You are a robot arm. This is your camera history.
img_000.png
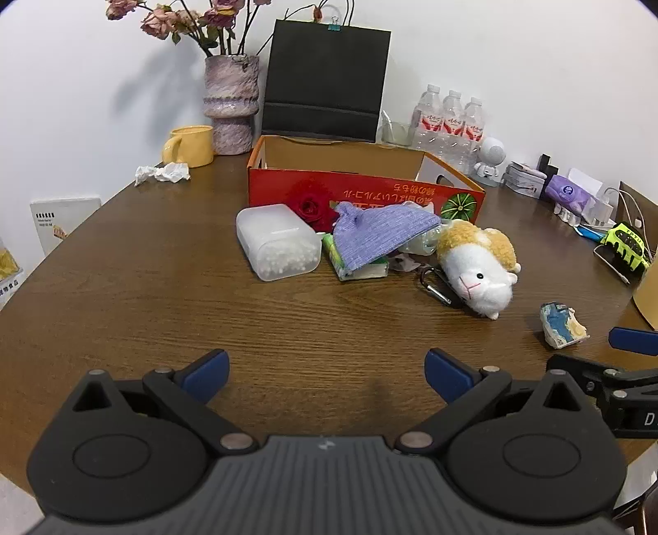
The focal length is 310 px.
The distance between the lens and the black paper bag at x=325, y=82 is 565 mm.
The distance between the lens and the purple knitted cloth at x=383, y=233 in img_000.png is 283 mm.
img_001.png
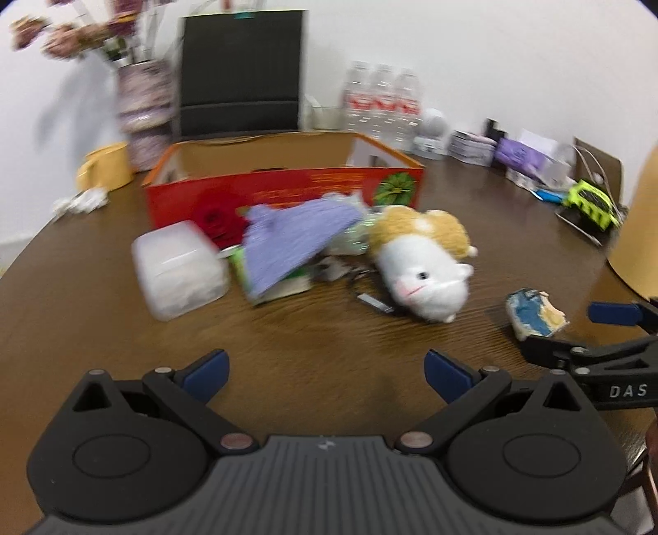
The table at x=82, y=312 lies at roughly 218 mm from the camera.
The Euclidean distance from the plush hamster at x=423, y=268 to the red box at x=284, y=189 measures 176 mm.
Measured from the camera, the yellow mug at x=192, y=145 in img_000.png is 536 mm away.
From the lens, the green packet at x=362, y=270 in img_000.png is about 296 mm away.
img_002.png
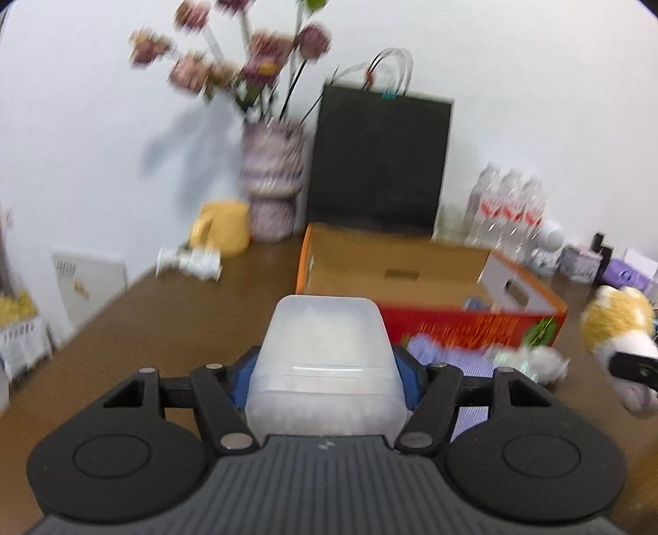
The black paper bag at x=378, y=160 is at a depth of 542 mm.
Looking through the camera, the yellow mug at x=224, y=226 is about 508 mm away.
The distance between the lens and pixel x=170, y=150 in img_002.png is 665 mm.
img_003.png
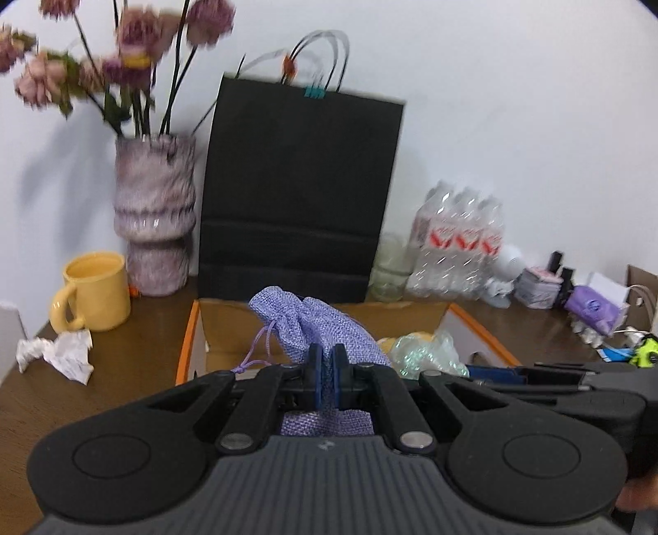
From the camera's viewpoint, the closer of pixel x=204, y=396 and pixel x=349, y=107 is pixel x=204, y=396.
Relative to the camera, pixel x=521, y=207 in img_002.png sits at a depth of 603 mm.
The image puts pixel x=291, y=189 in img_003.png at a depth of 397 mm.
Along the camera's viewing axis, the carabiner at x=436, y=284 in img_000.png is 304 mm out.
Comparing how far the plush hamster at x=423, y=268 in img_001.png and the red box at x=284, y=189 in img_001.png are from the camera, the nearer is the plush hamster.
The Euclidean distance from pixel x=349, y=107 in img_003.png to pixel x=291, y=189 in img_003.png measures 137 mm.
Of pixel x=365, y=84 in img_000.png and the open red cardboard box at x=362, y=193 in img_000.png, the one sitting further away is pixel x=365, y=84 in img_000.png.
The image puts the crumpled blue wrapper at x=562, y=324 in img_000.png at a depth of 245 mm.
